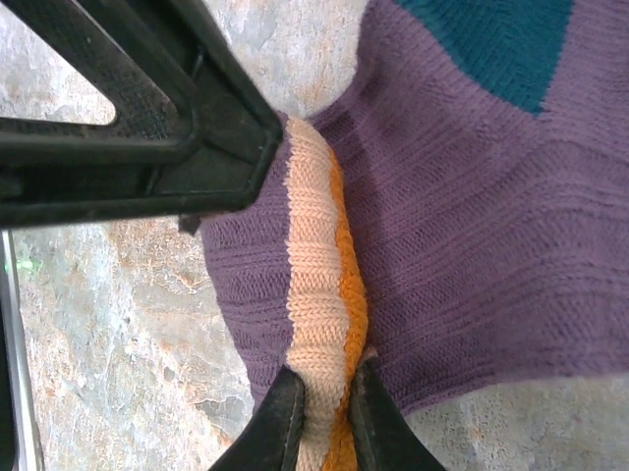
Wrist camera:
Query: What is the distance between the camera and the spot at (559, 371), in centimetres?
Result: about 7.4 centimetres
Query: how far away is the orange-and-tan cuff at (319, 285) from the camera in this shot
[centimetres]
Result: about 8.1 centimetres
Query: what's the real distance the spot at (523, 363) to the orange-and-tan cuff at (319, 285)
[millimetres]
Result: about 45 millimetres
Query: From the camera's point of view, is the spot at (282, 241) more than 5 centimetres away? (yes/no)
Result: yes
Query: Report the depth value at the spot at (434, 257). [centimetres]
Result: about 9.1 centimetres
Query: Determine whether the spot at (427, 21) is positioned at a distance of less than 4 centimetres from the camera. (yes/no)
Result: no
